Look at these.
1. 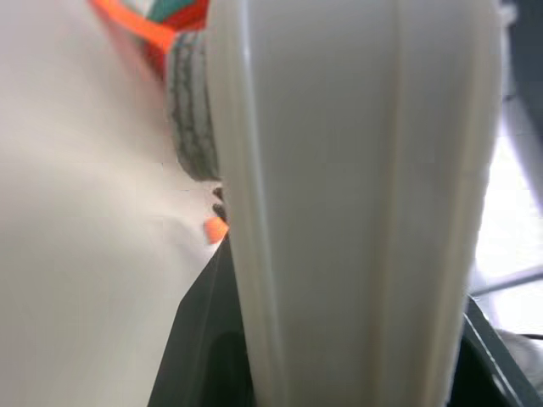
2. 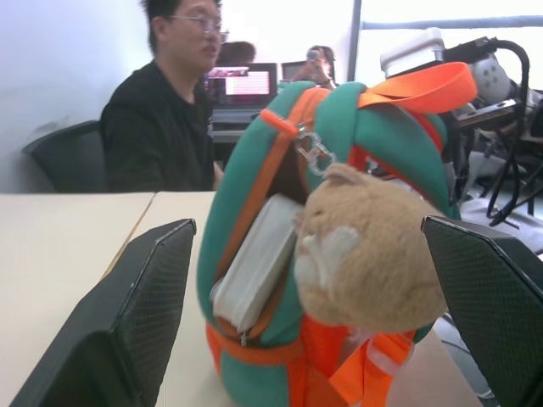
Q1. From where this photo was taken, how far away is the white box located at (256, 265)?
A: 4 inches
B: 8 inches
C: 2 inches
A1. B

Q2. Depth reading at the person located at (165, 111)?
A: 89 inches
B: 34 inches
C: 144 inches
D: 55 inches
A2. B

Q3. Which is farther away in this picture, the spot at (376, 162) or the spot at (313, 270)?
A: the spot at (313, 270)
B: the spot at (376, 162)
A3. B

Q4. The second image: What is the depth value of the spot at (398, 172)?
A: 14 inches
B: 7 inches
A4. B

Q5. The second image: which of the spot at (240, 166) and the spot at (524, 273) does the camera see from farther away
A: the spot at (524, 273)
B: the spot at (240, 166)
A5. B

